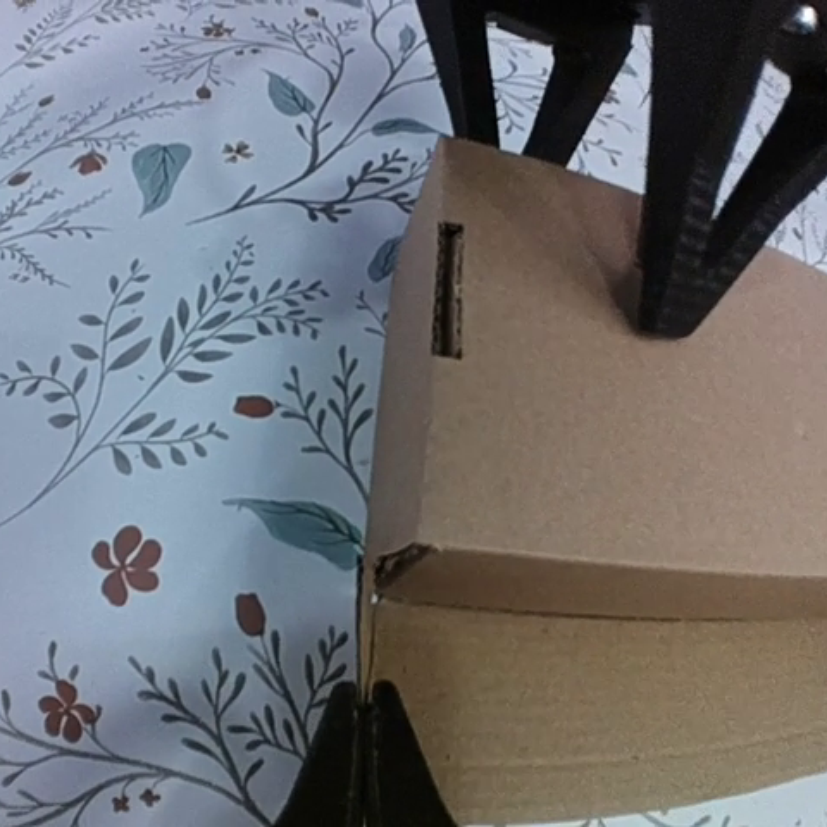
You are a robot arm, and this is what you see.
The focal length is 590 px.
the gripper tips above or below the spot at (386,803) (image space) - above
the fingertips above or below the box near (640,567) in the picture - below
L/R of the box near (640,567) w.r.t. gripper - right
